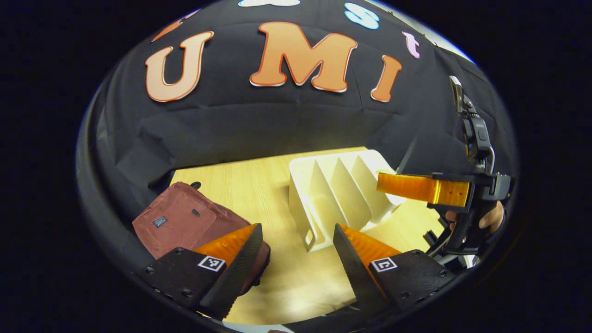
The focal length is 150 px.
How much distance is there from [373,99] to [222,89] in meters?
0.681

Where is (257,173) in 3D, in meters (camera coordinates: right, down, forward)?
(-0.165, 0.016, 0.621)

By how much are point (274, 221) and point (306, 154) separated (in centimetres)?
44.6

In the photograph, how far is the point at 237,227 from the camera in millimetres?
385

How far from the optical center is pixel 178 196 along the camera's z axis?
1.206ft

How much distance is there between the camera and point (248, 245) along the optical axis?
0.331 ft

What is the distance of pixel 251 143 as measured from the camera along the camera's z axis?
62.0 cm

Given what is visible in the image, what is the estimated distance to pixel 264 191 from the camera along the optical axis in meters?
0.548

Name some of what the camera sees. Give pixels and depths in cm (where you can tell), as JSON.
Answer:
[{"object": "counter", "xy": [259, 185], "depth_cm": 56.8}, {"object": "bookshelf", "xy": [337, 194]}, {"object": "schoolbag", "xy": [184, 221], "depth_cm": 32.3}]

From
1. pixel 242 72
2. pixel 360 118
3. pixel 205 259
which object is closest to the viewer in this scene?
pixel 205 259

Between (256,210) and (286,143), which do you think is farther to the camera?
(286,143)

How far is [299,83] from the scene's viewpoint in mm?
456

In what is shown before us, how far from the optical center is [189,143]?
501mm

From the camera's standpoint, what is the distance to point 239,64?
33.7cm

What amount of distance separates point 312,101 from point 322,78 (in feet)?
0.394

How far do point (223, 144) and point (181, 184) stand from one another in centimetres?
26.7

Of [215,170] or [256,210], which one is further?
[215,170]

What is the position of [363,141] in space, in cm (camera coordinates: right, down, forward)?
(42.0, -20.5, 83.3)
